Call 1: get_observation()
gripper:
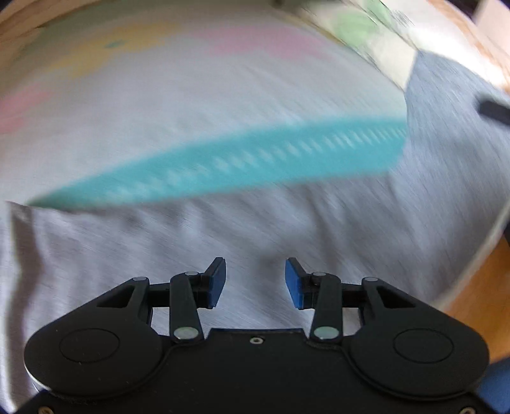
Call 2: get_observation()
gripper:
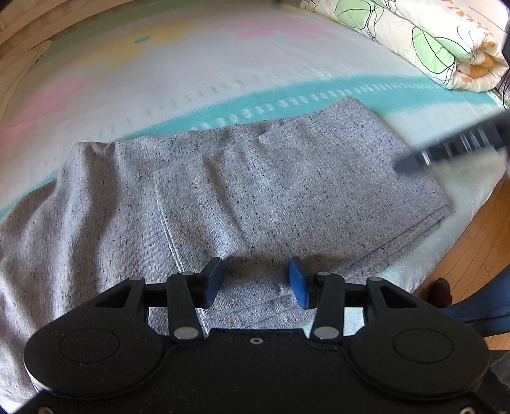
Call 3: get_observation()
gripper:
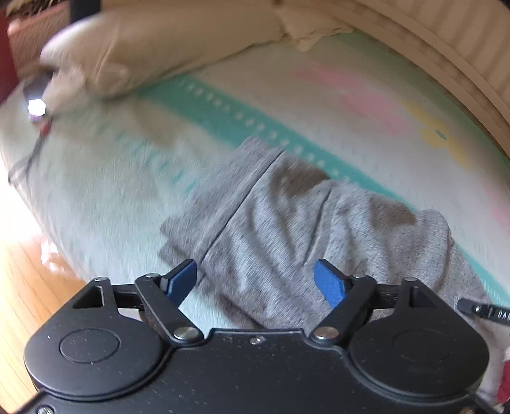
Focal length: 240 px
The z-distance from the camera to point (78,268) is 18.4cm.
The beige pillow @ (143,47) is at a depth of 27.0cm.
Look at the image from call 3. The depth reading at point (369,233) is 22.2cm.
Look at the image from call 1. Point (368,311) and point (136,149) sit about 29.7cm from each other.
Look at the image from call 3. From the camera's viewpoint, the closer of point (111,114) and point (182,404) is point (182,404).
